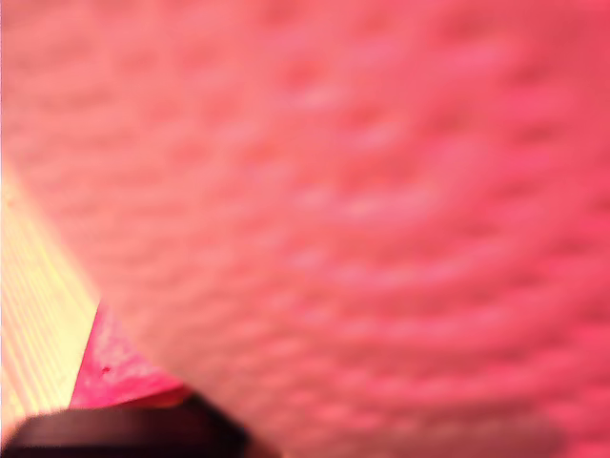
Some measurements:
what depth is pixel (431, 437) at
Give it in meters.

0.054 meters

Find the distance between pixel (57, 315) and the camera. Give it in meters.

0.290 meters

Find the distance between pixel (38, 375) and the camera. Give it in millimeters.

252 millimeters

